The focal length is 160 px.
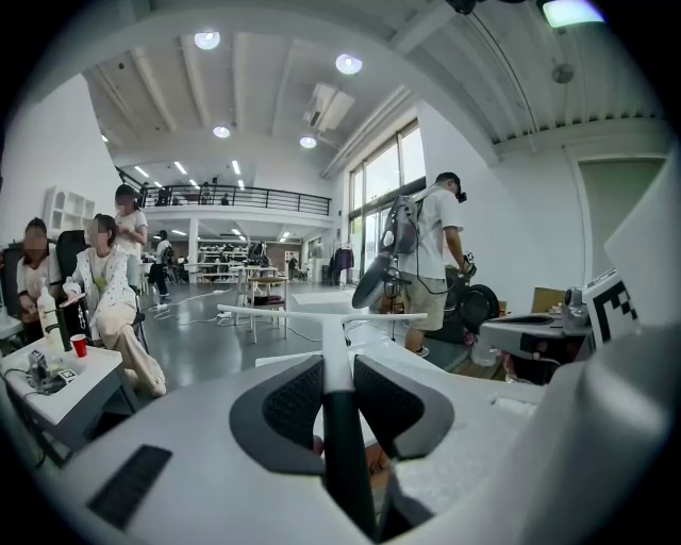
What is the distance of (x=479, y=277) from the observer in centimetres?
183.2

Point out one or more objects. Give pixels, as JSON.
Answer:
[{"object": "T-shaped blade", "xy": [310, 315]}, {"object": "dark handle", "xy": [343, 447]}]

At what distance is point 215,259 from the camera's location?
16.547 feet

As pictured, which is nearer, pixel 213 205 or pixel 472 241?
pixel 472 241

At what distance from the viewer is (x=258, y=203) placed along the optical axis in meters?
5.221

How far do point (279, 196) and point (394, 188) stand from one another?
4.059m

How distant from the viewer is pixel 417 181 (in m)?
2.905

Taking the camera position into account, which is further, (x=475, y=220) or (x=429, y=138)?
(x=429, y=138)

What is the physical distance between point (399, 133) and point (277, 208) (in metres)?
4.528

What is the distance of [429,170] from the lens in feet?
7.817

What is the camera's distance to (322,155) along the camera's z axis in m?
5.768

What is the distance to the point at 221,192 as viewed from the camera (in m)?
4.720

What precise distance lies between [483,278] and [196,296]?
17.732ft

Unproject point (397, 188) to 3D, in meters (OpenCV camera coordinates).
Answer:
(1.371, -2.030, 3.447)

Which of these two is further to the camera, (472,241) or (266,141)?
(266,141)

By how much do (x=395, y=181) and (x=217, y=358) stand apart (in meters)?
4.614

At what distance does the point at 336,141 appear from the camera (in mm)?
4507

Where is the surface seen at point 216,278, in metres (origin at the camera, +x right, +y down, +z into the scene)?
(-4.583, 0.140, 5.201)
